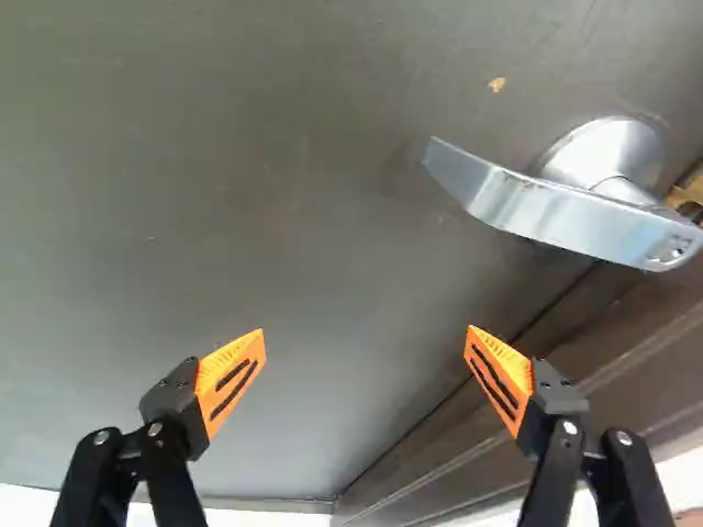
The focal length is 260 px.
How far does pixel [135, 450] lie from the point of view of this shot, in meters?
0.098 m.
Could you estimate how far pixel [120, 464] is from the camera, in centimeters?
9.8 cm.
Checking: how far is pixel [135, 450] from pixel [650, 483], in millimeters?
184 mm.
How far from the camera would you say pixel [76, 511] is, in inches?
2.9 in.
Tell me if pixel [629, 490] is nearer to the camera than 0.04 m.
No.
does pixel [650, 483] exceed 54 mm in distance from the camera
Yes.
